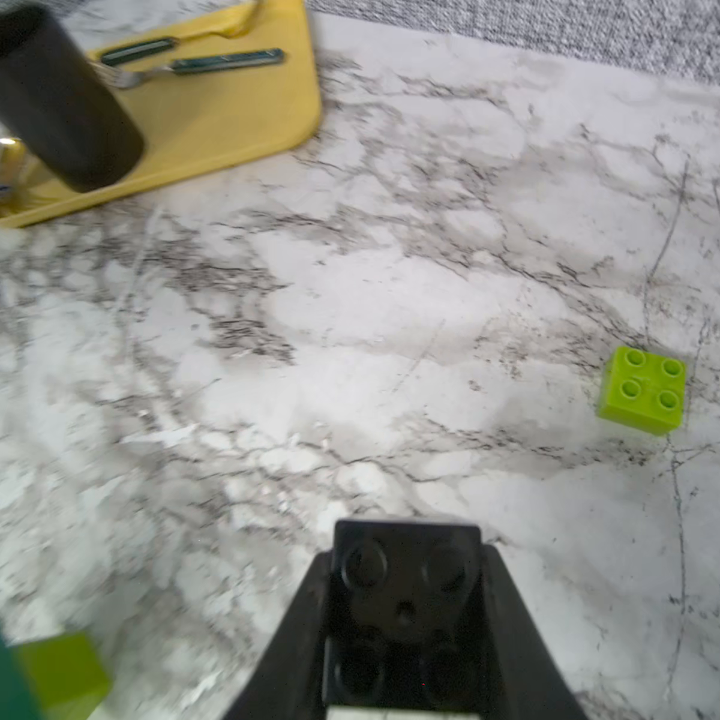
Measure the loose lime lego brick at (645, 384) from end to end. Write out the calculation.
Actual size ~ 3.5 cm
Endpoints: (635, 427), (653, 354)
Size in pixels = sqrt((653 - 635)**2 + (427 - 354)**2) = 75 px
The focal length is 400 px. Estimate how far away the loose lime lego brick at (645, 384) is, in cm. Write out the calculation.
Distance = focal length * actual size / size in pixels = 400 * 3.5 / 75 = 18.7 cm
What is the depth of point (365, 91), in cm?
35.7
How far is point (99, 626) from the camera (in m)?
0.205
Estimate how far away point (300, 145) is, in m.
0.340
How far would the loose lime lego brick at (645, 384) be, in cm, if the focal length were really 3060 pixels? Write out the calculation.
Distance = focal length * actual size / size in pixels = 3060 * 3.5 / 75 = 142.8 cm
